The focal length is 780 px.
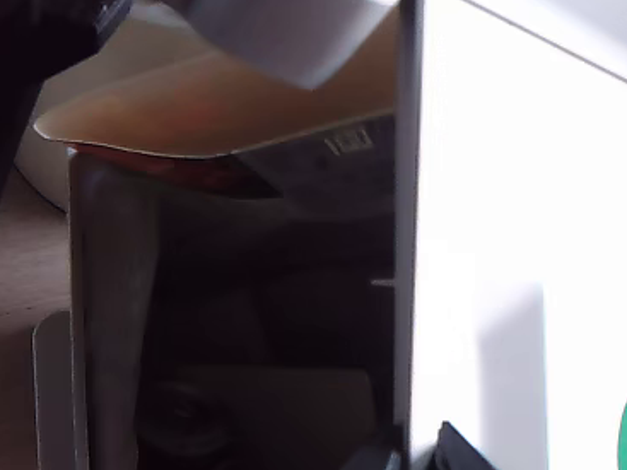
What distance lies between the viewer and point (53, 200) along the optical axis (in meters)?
0.915

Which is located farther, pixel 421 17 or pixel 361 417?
pixel 361 417

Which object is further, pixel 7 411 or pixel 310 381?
pixel 7 411

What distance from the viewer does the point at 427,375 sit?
117 millimetres

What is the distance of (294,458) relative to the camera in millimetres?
497

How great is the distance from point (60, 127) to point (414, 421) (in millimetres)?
181

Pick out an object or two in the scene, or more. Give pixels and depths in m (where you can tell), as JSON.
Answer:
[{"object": "raised lid", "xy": [564, 299]}, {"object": "cardboard sleeve", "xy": [214, 110]}, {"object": "open recycling bin", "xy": [105, 436], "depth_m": 0.286}]

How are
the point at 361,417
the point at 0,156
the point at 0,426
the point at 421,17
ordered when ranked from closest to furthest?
1. the point at 421,17
2. the point at 0,156
3. the point at 361,417
4. the point at 0,426

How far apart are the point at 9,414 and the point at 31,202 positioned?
9.27 inches

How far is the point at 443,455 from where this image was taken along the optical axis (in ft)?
0.369

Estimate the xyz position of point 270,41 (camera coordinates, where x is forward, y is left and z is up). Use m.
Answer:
(0.121, 0.006, 0.029)

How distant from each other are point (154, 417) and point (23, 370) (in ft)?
1.504

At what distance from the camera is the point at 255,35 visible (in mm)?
120

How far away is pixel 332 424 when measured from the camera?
481mm

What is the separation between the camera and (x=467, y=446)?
11.4cm

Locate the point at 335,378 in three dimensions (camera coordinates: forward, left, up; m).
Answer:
(0.476, -0.013, -0.089)

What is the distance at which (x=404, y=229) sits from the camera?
11.8 centimetres

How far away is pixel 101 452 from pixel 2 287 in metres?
0.672
